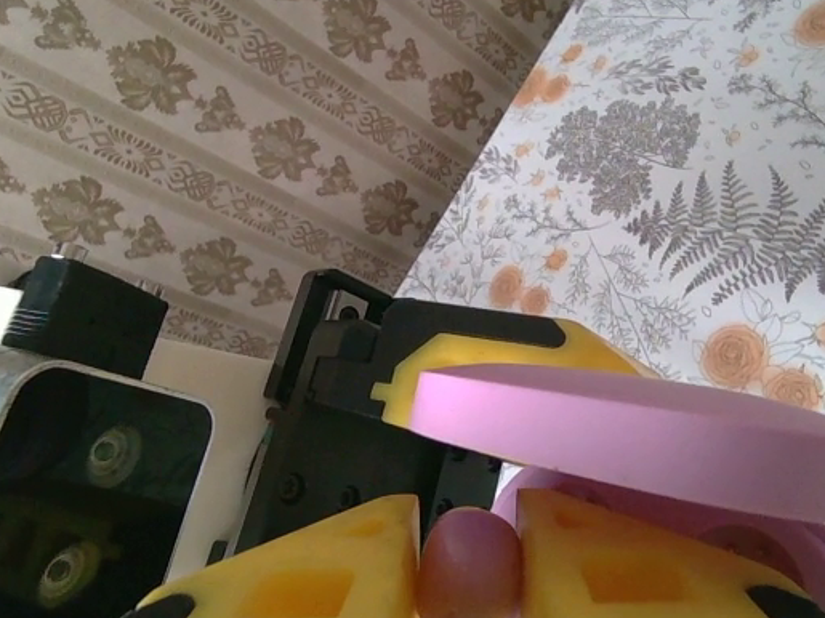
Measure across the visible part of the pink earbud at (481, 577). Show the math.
True size ≈ 1.3 cm
Edge pixels: (418, 577), (521, 577)
Size in the image = 521 − 418 = 103 px
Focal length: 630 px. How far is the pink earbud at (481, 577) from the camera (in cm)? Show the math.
Distance = focal length × true size / size in the image = 630 × 1.3 / 103 = 8.0 cm
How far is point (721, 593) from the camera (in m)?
0.062
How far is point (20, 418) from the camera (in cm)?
8.4
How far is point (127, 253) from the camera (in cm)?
60.1
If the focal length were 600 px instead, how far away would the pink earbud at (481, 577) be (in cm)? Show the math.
Distance = focal length × true size / size in the image = 600 × 1.3 / 103 = 7.6 cm
